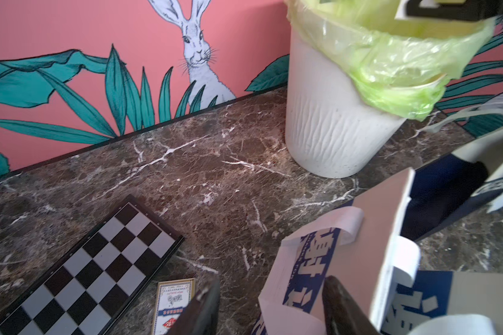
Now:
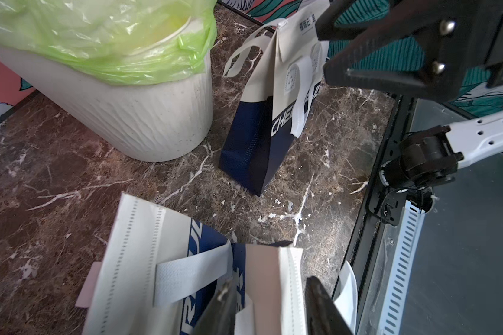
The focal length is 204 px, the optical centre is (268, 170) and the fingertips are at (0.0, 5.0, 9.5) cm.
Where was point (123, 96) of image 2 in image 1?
[355, 113]
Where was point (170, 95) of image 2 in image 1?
[379, 126]
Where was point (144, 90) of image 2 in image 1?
[372, 114]
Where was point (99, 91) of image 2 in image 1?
[346, 104]
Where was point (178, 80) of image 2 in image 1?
[399, 117]
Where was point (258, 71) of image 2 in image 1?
[495, 137]
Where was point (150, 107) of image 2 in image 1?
[359, 129]
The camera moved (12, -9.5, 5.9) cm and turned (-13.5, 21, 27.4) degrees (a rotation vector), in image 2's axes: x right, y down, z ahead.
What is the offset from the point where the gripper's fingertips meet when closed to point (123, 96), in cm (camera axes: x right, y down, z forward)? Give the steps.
Same point in image 1: (355, 113)
Lens distortion: small
With the camera's turn undone = (355, 113) rotated by (13.5, -21, -27.4) degrees = (234, 44)
Shift in x = 234 - 123 = 111 px
Pixels from centre = 234 - 268 = -34 px
Depth = (focal length · move right - pixels from centre · move ahead) / shift = (204 · 12 - (-34) · 5.9) / 111 = (2448 - (-200.6)) / 111 = 2648.6 / 111 = 23.9 cm
Right of the camera ≈ -17.0 cm
Down from the camera ≈ -8.1 cm
From the fingertips = (right, down, depth) - fingertips = (-17.0, -8.1, 23.9) - (0.0, 5.0, 9.5) = (-17.0, -13.1, 14.4) cm
Between the fingers? no
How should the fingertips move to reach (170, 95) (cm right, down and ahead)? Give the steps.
Same point in image 1: (379, 126)
Lens distortion: small
With the camera's turn undone = (379, 126) rotated by (13.5, -21, -27.4) degrees = (261, 50)
Shift in x = 261 - 170 = 91 px
Pixels from centre = 261 - 268 = -7 px
Depth = (focal length · move right - pixels from centre · move ahead) / shift = (204 · 12 - (-7) · 5.9) / 91 = (2448 - (-41.3)) / 91 = 2489.3 / 91 = 27.4 cm
Right of the camera ≈ -13.2 cm
Down from the camera ≈ -9.5 cm
From the fingertips = (right, down, depth) - fingertips = (-13.2, -9.5, 27.4) - (0.0, 5.0, 9.5) = (-13.2, -14.5, 17.9) cm
Between the fingers? no
